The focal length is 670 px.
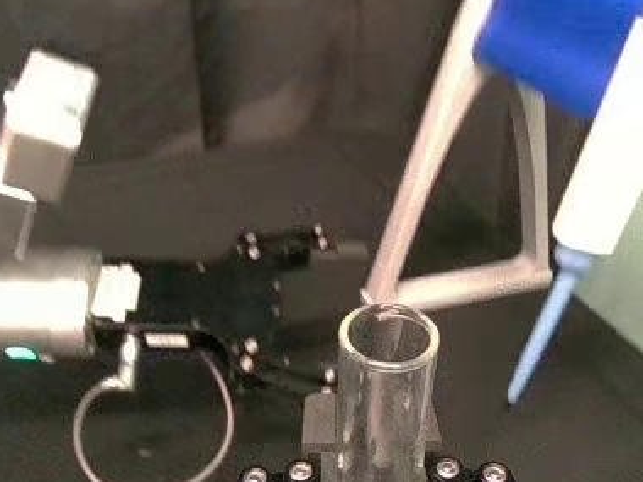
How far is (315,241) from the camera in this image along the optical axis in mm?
397

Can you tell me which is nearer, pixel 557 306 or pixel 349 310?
pixel 557 306

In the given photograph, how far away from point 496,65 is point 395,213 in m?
0.136

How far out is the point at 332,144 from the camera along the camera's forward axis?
79.7 centimetres

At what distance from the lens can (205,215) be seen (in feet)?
2.158

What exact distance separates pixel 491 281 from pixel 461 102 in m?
0.177

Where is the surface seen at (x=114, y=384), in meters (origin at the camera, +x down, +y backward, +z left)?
(0.071, -0.333, 0.102)

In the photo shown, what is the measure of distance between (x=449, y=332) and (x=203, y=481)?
0.714ft

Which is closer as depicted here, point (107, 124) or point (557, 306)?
point (557, 306)

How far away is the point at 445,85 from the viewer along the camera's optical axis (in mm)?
439

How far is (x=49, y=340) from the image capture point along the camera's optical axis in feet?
1.094

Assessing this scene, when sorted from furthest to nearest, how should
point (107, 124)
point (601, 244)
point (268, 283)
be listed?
point (107, 124) > point (268, 283) > point (601, 244)

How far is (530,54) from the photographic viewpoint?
38.0cm

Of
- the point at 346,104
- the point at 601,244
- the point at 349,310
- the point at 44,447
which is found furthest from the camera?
the point at 346,104

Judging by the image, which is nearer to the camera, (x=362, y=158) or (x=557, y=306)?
(x=557, y=306)

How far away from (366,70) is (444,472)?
69.6cm

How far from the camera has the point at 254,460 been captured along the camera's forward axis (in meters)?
0.407

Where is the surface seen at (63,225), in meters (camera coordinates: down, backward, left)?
(-0.015, -0.635, 0.247)

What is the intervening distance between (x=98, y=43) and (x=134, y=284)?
411 mm

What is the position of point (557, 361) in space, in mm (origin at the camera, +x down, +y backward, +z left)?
(88, -494, -173)

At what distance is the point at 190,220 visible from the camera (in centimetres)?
64.8

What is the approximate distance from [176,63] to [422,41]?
290 mm

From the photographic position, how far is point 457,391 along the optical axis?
1.537ft
